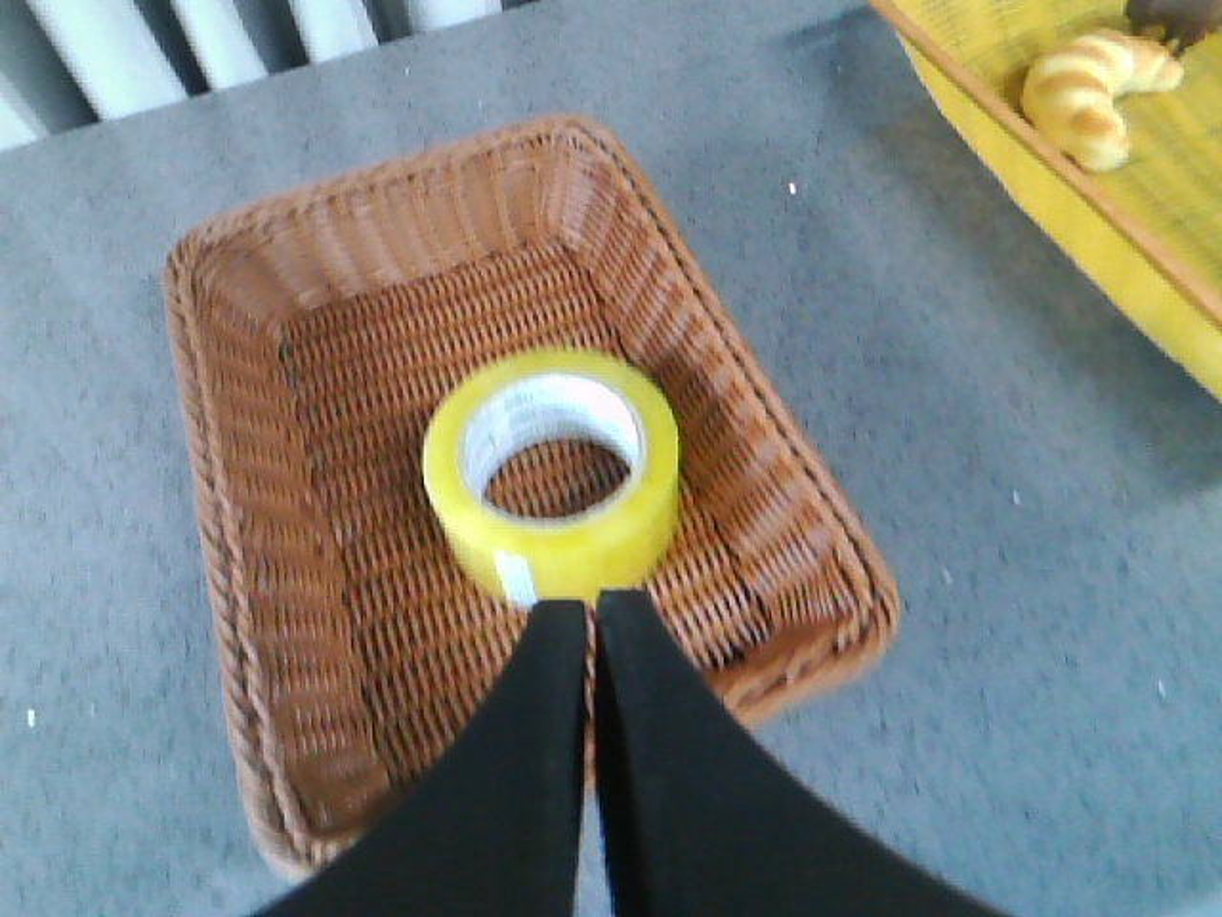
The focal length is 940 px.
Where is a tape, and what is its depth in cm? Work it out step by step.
Location: (537, 396)
Edge pixels: (426, 487), (677, 465)
Span in pixels = √((677 - 426)² + (487 - 465)²) = 252 px
True span ≈ 10.3 cm
Depth = focal length × true span / span in pixels = 940 × 10.3 / 252 = 38.4 cm
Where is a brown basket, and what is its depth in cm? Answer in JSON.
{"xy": [333, 304], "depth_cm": 50.0}
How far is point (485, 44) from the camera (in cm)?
63.6
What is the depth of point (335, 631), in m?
0.39
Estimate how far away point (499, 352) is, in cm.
48.3
